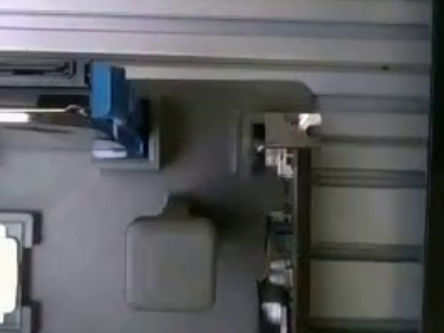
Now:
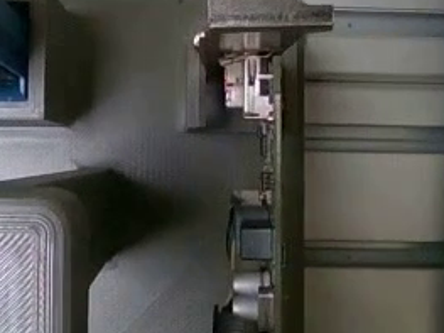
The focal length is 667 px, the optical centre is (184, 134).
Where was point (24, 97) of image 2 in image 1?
[145, 156]
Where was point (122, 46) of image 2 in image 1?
[196, 119]
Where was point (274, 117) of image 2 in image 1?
[293, 177]
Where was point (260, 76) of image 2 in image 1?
[286, 155]
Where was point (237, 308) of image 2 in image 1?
[271, 278]
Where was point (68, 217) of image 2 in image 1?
[213, 232]
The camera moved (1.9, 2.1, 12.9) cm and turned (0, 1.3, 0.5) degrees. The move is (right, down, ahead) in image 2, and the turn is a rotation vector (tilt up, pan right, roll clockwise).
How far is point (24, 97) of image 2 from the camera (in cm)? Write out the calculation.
In image 1: (145, 156)
Lens distortion: small
Corrected for the turn = (145, 156) rotated by (0, -1.3, -0.5) degrees = (130, 156)
Disparity in x = 130 - 24 = 106 px
Pixels from centre = 130 - 184 = -54 px
Depth = (focal length * move right - pixels from centre * move ahead) / disparity = (667 * 1.9 - (-54) * 12.9) / 106 = (1267.3 - (-696.6)) / 106 = 1963.9 / 106 = 18.5 cm
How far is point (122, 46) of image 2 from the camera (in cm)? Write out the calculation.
In image 1: (196, 119)
Lens distortion: small
Corrected for the turn = (196, 119) rotated by (0, -1.3, -0.5) degrees = (181, 119)
Disparity in y = 119 - 46 = 73 px
Pixels from centre = 119 - 134 = -15 px
Depth = (focal length * move down - pixels from centre * move ahead) / disparity = (667 * 2.1 - (-15) * 12.9) / 73 = (1400.7 - (-193.5)) / 73 = 1594.2 / 73 = 21.8 cm
